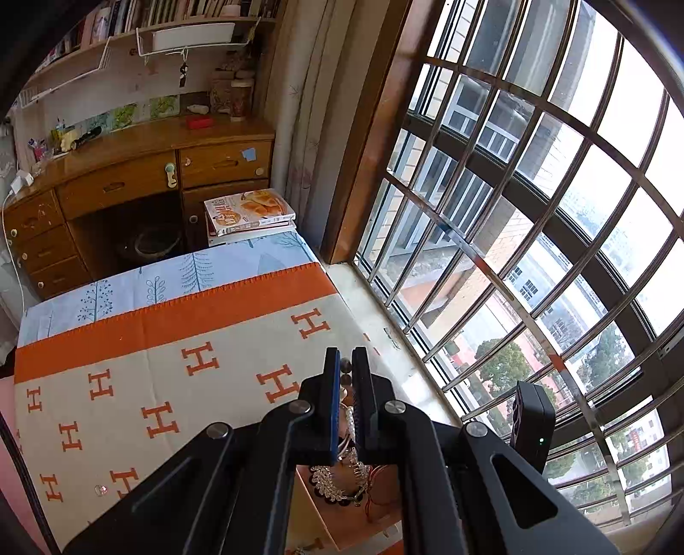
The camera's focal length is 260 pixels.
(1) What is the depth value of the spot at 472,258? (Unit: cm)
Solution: Approx. 56.2 cm.
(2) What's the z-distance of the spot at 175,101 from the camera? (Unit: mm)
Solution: Approx. 822 mm.
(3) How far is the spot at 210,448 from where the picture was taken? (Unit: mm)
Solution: Approx. 56 mm.
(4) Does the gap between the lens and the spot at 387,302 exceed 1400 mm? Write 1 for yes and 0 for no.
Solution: 0
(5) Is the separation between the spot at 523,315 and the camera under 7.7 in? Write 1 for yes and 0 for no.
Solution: 0
